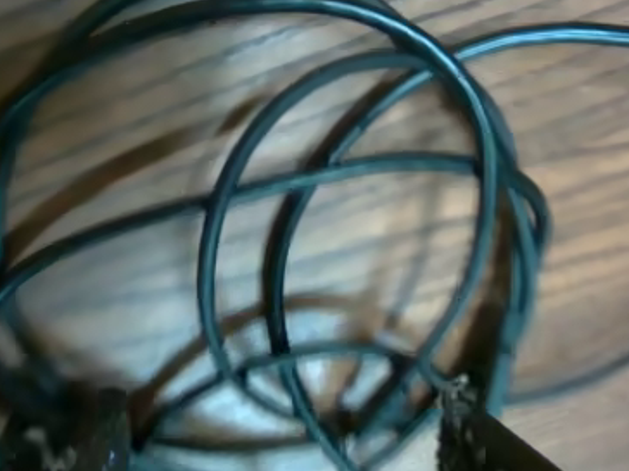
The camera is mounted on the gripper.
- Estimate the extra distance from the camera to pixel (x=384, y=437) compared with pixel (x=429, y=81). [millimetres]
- 39 millimeters
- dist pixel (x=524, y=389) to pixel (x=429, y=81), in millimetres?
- 110 millimeters
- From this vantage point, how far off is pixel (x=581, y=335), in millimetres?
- 189 millimeters
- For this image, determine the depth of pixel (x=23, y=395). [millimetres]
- 144 millimeters
